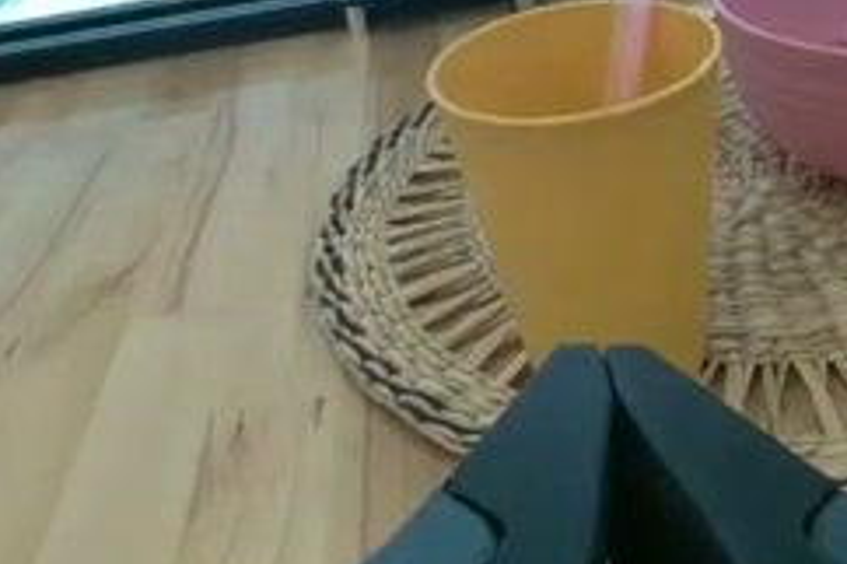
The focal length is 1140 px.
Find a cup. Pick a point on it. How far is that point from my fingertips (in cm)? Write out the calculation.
Where the fingertips would meet: pixel (609, 405), depth ≈ 11.0 cm
Cup: pixel (586, 180), depth ≈ 30.3 cm
Forward = object depth − fingertip depth = 30.3 − 11.0 = 19.3 cm
Right of the fingertips ≈ 1.2 cm
Down from the fingertips ≈ -2.6 cm
Straight-line distance = √(forward² + right² + down²) = √(19.3² + 1.2² + (-2.6)²) = 19.5 cm
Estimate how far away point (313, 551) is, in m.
0.33
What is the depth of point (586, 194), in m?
0.30
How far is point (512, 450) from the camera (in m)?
0.08
